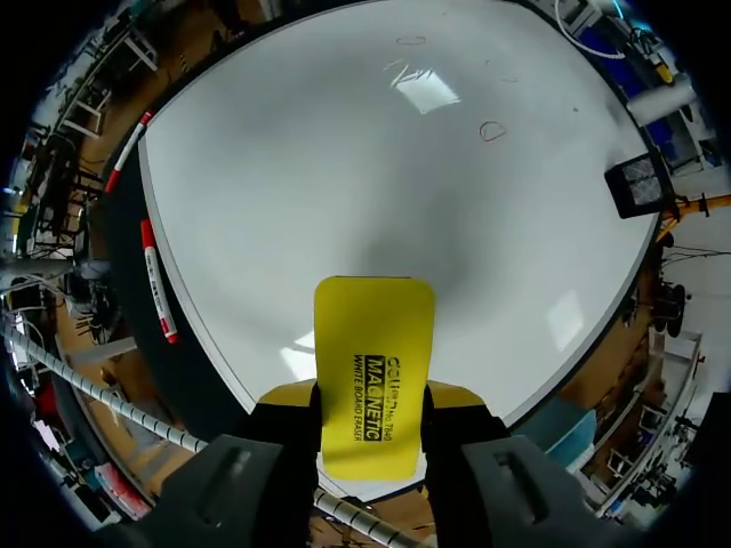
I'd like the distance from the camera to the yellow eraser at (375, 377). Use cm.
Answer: 8.9 centimeters
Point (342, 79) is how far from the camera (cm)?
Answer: 18.4 centimeters
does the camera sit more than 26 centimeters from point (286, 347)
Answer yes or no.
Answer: no
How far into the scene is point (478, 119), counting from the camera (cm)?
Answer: 18.7 centimeters
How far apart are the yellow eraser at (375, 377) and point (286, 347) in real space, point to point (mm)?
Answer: 123 millimeters
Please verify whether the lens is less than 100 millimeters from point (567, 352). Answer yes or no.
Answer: no
